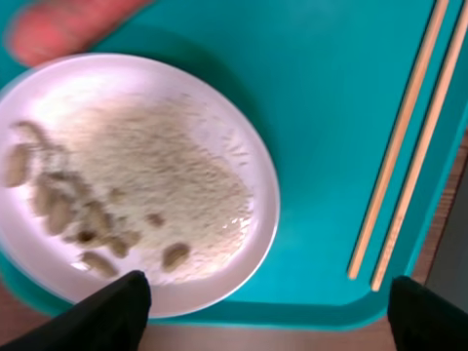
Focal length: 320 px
Camera's view: is leftward or rightward the way to push the chopsticks at <423, 146> so it ends up touching the orange carrot at <64, 23>?

leftward

Asked which side of the orange carrot at <64, 23> the chopsticks at <423, 146> is on, which answer would be the truth, left or right?

right

